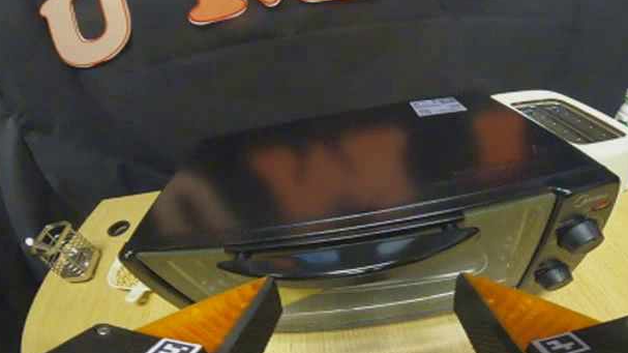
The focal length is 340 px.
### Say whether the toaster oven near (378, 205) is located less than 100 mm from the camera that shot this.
no

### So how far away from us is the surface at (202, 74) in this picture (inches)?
30.2 in

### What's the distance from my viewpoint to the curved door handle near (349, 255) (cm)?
20.2 cm

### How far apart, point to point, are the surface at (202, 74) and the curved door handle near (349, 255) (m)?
0.724 m

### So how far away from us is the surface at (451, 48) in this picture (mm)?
693 mm

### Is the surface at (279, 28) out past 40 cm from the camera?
yes

